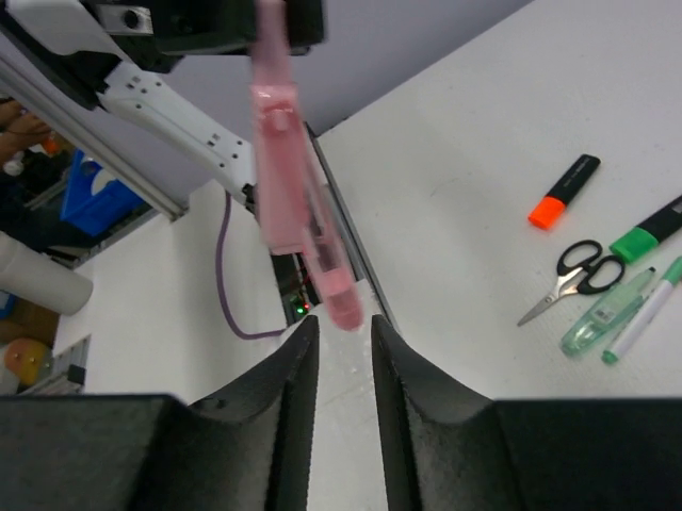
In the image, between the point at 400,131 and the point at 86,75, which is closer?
the point at 86,75

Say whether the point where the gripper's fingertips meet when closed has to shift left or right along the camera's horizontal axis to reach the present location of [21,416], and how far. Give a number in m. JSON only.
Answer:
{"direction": "left", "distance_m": 0.025}

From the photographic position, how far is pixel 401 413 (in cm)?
7.5

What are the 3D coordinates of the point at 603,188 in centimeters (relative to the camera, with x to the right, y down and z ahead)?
(28.0, -8.1, 45.8)

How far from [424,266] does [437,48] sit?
0.455m

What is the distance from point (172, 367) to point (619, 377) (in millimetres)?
556

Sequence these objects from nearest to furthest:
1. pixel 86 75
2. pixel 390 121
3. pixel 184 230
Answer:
pixel 86 75 < pixel 390 121 < pixel 184 230

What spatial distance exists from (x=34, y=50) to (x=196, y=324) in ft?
1.265

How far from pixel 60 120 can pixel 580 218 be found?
2.403 feet

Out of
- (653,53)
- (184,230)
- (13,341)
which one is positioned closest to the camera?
(653,53)

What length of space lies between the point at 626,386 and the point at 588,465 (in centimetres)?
40.4

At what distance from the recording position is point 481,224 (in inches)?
19.90

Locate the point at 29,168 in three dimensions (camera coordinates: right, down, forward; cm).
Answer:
(-96.2, -28.0, 124.4)

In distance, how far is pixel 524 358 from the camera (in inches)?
15.94

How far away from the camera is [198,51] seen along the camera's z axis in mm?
125

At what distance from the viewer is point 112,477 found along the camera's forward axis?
0.100ft

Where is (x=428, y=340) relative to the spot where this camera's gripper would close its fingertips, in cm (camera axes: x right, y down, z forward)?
(8.8, 6.8, 31.0)

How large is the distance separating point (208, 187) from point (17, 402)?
2.685 feet

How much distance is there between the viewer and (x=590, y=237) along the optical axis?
0.437m

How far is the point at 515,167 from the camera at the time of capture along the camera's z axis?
0.526 metres

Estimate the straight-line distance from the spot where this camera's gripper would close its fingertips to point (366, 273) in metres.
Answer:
0.394

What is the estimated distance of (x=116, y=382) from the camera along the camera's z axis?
648mm

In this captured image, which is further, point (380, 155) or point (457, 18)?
point (457, 18)

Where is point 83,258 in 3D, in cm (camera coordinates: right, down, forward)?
(-58.3, -0.8, 91.0)

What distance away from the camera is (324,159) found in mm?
709

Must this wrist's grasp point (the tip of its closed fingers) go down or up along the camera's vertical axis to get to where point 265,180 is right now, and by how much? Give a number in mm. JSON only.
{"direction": "up", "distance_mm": 40}

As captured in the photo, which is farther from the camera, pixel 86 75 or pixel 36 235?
pixel 36 235
